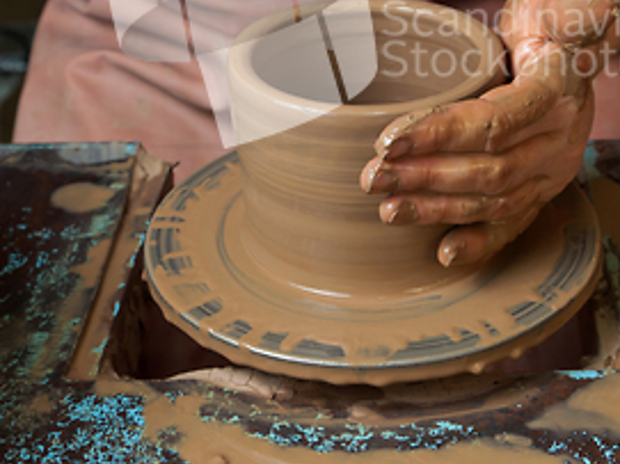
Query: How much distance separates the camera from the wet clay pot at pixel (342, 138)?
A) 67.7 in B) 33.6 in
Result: B
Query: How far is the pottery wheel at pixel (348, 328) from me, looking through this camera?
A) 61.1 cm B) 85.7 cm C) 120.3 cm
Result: B
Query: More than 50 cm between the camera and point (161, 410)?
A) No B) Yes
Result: B
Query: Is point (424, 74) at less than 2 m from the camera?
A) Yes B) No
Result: A
